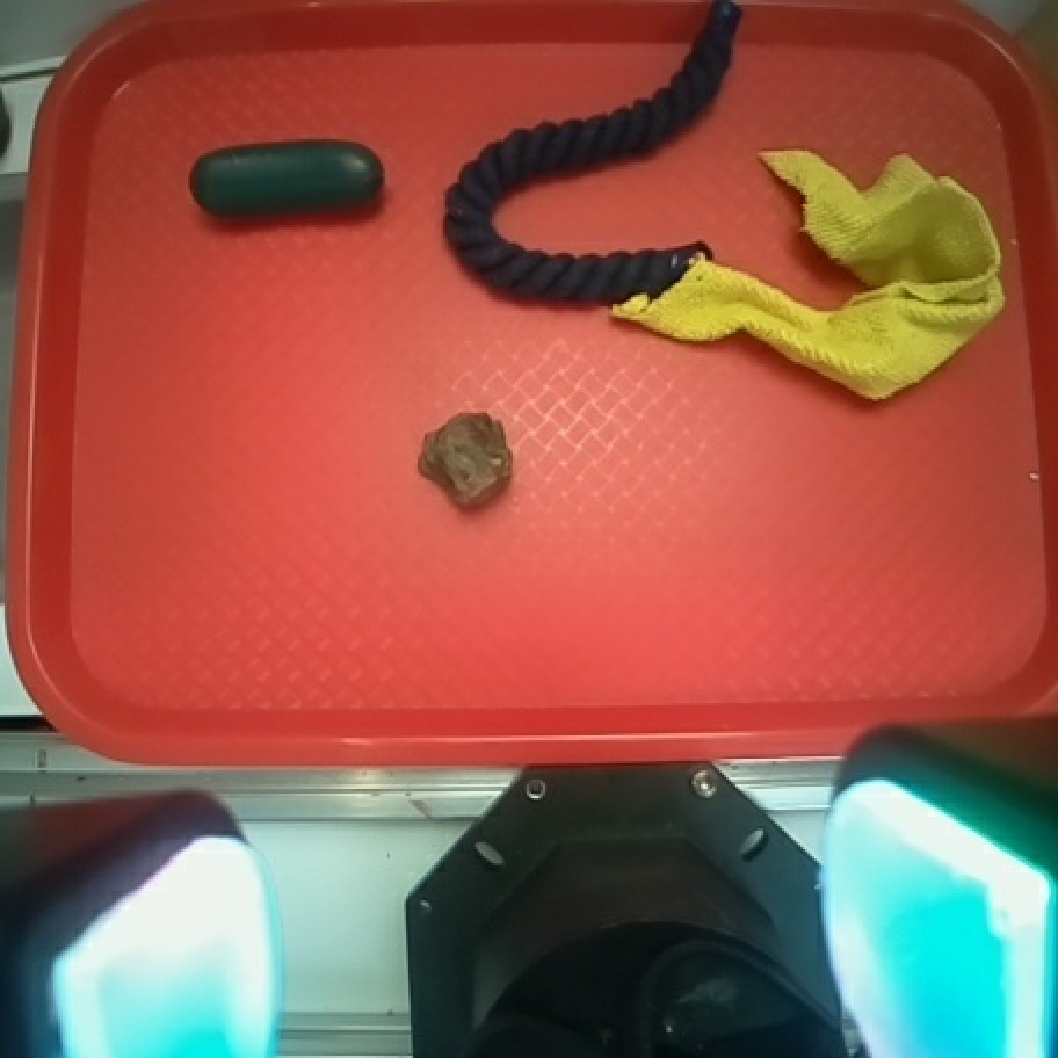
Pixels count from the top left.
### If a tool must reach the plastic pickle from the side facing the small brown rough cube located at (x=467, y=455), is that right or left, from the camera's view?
right

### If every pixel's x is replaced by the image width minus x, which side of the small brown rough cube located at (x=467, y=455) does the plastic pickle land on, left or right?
right

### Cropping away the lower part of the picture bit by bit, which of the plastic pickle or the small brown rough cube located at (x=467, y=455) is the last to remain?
the plastic pickle

